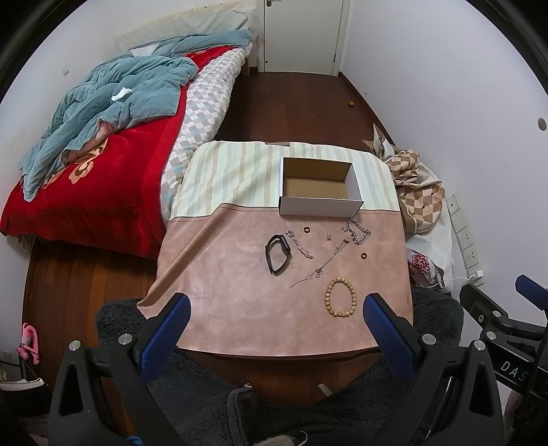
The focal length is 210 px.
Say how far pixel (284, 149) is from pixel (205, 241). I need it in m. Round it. 0.35
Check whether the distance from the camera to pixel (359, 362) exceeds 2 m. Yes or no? No
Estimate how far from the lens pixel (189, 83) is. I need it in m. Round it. 0.75
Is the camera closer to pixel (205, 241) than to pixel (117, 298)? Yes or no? Yes
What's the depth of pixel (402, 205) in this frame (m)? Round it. 0.76
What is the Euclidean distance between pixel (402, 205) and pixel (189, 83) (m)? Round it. 1.12
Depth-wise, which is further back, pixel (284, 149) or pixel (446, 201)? pixel (446, 201)
